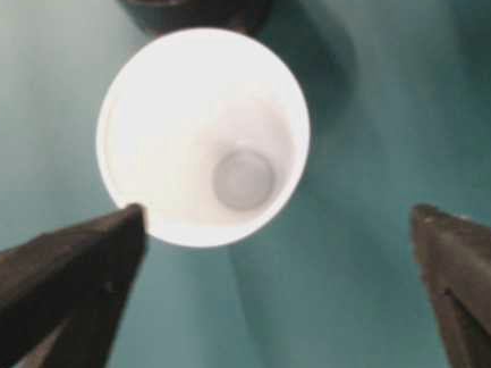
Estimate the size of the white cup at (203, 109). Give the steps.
Physical span ≈ 8.2 cm
Edge pixels: (203, 28), (203, 247)
Span in pixels = 247 - 28 = 219 px
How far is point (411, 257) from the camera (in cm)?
30.9
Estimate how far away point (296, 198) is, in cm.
32.0
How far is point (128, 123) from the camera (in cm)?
28.4
